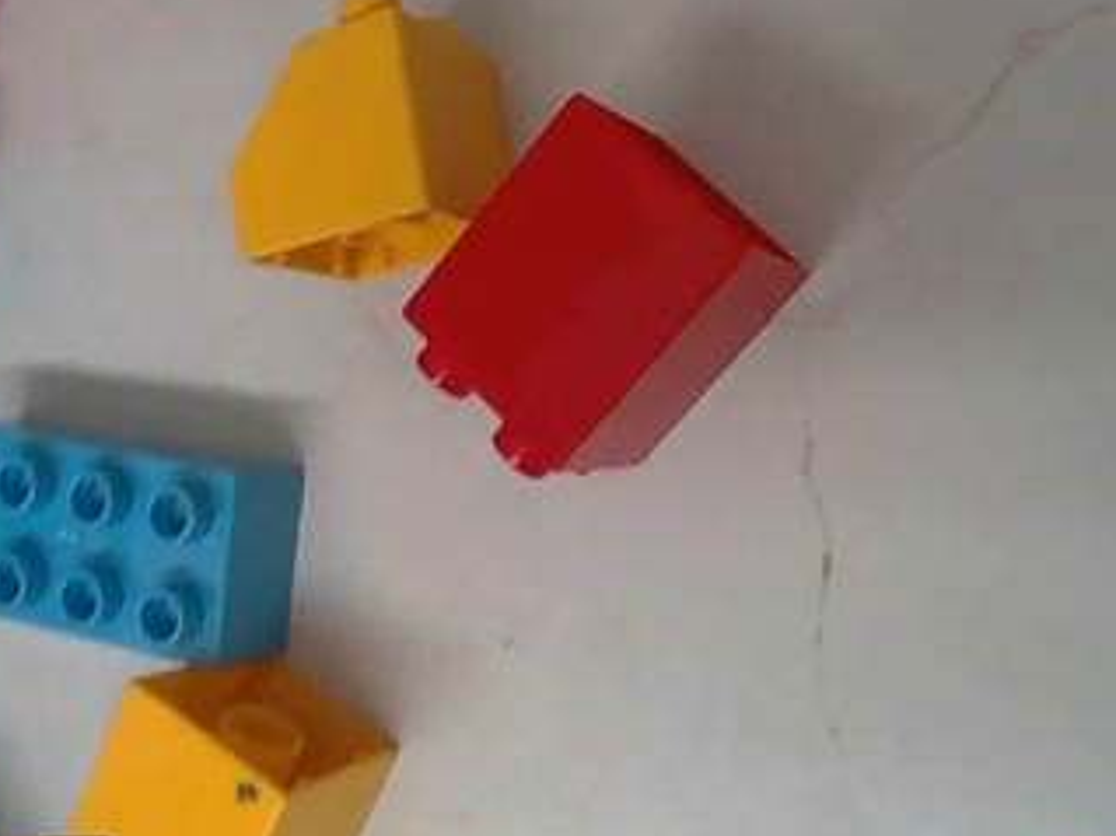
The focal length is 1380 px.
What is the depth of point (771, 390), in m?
0.197
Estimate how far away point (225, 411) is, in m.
0.235
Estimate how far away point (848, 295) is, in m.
0.193
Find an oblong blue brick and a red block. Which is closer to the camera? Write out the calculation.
Oblong blue brick: pixel (110, 533), depth: about 22.1 cm
Red block: pixel (599, 281), depth: about 17.4 cm
Comparison: 17.4 < 22.1
Answer: red block
